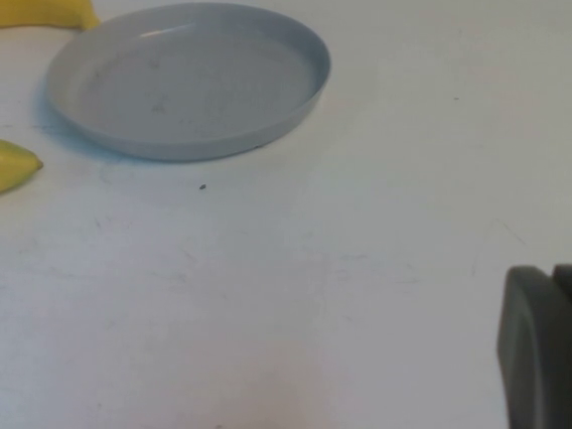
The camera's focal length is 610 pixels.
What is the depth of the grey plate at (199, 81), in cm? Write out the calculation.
Physical size ≈ 18.7 cm
Opposite edges: (47, 81), (325, 81)
Size in pixels = 325 - 47 = 278 px
Depth = focal length * physical size / size in pixels = 610 * 18.7 / 278 = 41.0 cm
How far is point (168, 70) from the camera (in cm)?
45.3
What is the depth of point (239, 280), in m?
0.307
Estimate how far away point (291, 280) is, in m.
0.307
